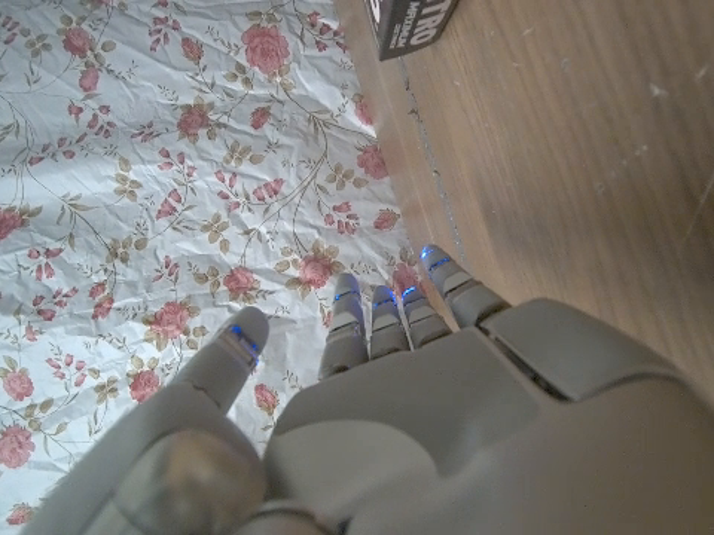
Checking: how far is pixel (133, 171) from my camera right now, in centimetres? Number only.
59.4
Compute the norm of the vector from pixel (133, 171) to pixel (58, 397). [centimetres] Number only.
35.8
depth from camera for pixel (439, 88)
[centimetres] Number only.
25.1
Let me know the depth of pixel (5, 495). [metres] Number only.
0.544
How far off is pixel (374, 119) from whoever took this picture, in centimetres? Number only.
56.8
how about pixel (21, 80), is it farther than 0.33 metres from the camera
yes
